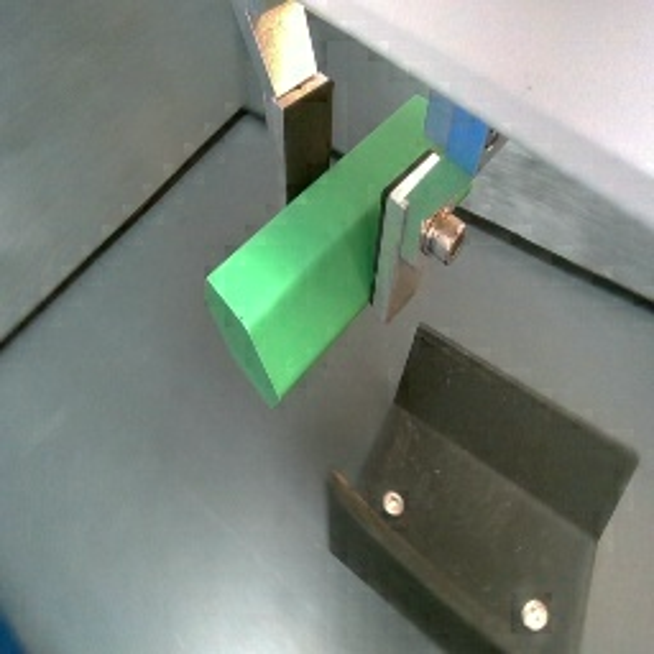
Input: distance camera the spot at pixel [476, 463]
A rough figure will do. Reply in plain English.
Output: About 229 mm from the camera.
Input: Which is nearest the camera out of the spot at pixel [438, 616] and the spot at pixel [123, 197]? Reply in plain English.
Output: I'd say the spot at pixel [438, 616].
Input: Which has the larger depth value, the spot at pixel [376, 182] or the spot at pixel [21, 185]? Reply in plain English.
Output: The more distant is the spot at pixel [21, 185].
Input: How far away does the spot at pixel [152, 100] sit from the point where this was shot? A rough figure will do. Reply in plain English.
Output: Somewhere near 350 mm.
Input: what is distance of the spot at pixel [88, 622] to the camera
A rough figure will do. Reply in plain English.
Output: About 204 mm from the camera.
